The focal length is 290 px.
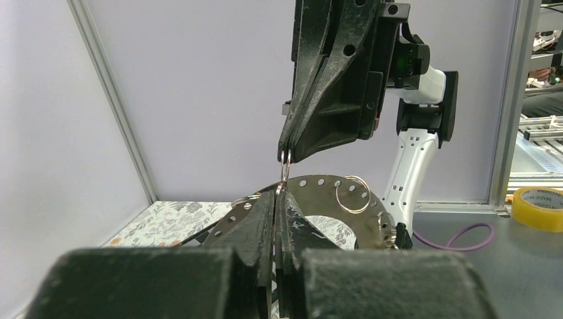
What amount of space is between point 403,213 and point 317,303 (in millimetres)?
456

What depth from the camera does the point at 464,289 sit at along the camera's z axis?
0.100 feet

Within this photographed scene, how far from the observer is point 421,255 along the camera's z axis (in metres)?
0.03

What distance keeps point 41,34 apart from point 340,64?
86.0cm

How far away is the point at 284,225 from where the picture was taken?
0.10m

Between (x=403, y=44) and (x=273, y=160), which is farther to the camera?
(x=273, y=160)

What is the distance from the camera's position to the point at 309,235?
8.6 centimetres

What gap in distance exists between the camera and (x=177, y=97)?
2.739ft

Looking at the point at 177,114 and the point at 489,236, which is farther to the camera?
the point at 177,114

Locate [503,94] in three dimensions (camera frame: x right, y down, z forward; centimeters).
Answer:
(46.1, -13.5, 58.7)

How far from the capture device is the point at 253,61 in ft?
2.39

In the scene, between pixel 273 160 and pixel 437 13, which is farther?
pixel 273 160

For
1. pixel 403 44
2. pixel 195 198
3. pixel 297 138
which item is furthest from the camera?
pixel 195 198

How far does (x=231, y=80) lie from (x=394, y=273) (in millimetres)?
782

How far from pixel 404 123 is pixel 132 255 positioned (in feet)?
1.82

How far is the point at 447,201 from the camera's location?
0.72 metres

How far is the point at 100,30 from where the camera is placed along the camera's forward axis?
2.673ft

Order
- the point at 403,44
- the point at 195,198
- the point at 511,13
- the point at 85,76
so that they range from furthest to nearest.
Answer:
the point at 195,198 → the point at 85,76 → the point at 511,13 → the point at 403,44

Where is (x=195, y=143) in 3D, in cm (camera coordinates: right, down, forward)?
(-26.4, -5.0, 88.3)

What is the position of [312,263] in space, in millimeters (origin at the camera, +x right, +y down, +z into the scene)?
(4, 12, 33)

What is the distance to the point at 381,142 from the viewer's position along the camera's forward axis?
0.72 metres

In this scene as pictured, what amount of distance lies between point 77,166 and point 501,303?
0.99m

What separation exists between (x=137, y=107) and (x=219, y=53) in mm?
337
